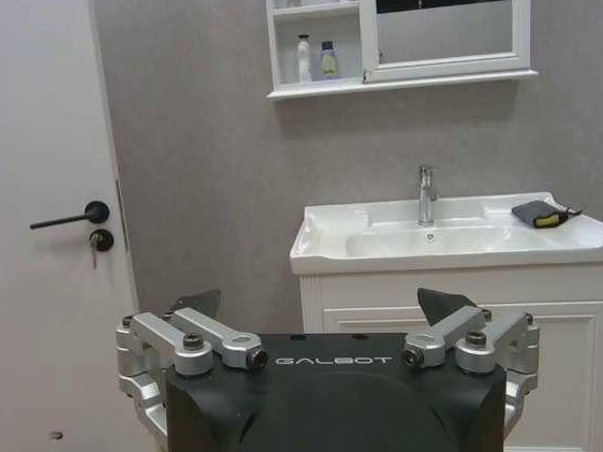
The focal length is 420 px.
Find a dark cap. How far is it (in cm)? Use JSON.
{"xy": [327, 46], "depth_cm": 130.2}
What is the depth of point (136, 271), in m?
1.55
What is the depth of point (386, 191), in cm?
141.5
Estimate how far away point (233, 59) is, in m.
1.40
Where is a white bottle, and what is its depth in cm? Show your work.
Pixel: (305, 59)
Opposite edges: (302, 34), (304, 81)
Size in the image = √((304 − 302)² + (81 − 34)²) = 47 px
Physical size ≈ 14.5 cm
Depth = focal length × physical size / size in the image = 420 × 14.5 / 47 = 129.6 cm
